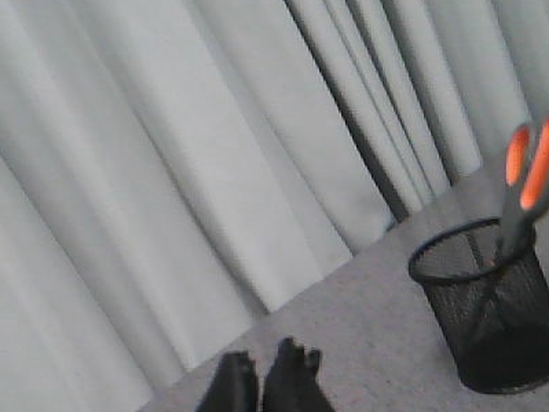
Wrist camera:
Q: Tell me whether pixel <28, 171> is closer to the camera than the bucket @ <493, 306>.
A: no
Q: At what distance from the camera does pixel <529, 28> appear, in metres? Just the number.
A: 0.981
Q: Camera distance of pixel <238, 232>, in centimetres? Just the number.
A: 74.3
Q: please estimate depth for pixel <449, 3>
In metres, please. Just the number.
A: 0.900
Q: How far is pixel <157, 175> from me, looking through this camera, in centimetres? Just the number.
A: 70.8
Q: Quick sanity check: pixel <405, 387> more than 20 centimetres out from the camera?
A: yes
